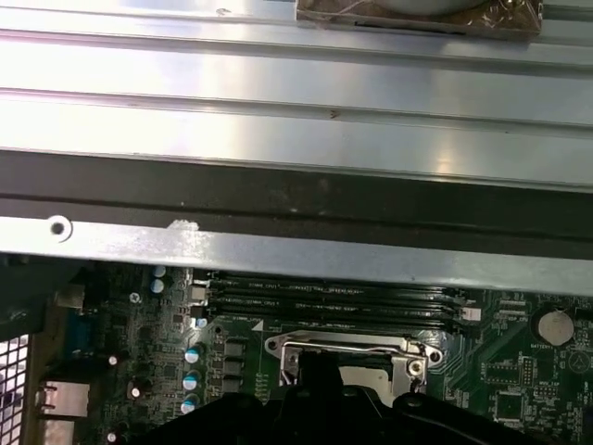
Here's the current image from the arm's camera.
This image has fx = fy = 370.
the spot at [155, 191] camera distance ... 6.6 centimetres
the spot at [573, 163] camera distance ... 24.2 centimetres
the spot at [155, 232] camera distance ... 6.6 centimetres
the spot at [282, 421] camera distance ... 9.4 centimetres
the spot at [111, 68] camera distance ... 24.2 centimetres
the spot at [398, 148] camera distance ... 24.5 centimetres
